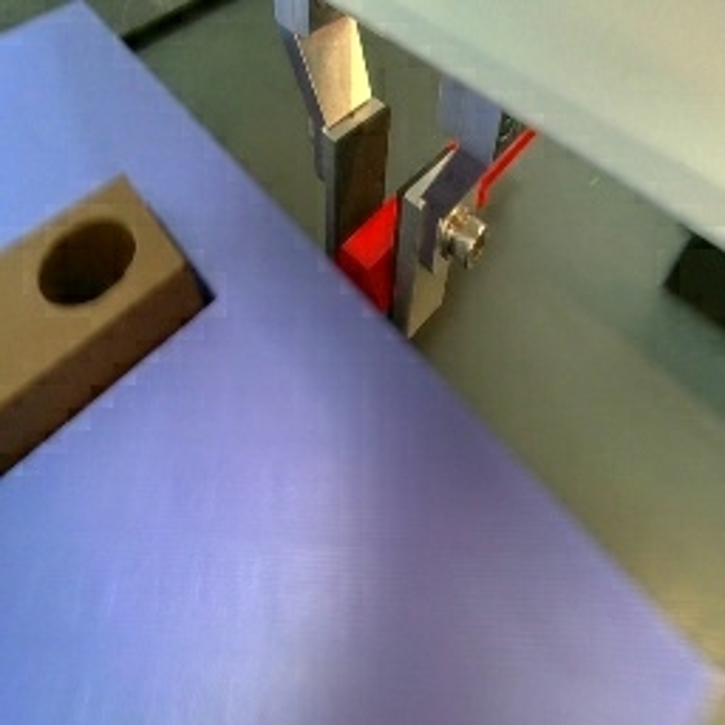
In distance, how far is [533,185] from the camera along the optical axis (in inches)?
7.65

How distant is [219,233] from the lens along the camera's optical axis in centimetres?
10.6

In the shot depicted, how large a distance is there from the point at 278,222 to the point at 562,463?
10.0 centimetres

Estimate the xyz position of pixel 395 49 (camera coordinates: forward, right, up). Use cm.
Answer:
(24.8, 2.3, 13.4)

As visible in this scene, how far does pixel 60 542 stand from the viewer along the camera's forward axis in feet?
0.243

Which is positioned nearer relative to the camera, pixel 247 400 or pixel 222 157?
pixel 247 400

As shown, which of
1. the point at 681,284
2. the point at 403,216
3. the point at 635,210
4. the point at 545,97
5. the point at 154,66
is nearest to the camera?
the point at 545,97

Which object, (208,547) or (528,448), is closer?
(208,547)

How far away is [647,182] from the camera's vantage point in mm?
61

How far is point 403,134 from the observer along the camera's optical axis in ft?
0.698

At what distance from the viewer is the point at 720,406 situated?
0.473 ft

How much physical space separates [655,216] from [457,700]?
0.185 meters

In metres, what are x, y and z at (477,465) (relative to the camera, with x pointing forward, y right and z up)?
(0.079, 0.022, -0.013)

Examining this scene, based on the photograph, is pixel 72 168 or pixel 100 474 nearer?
pixel 100 474

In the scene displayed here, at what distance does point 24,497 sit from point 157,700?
3.8 cm

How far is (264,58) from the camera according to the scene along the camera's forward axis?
9.76 inches

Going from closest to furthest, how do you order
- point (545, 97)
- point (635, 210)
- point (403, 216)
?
point (545, 97) → point (403, 216) → point (635, 210)

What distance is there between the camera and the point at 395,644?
66mm

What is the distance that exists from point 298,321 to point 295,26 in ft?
0.202

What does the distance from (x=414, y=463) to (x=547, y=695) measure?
3.2 cm

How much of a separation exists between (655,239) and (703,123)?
0.149 m

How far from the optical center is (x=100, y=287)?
0.335 feet

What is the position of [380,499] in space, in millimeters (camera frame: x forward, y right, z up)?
(76, 5, -17)
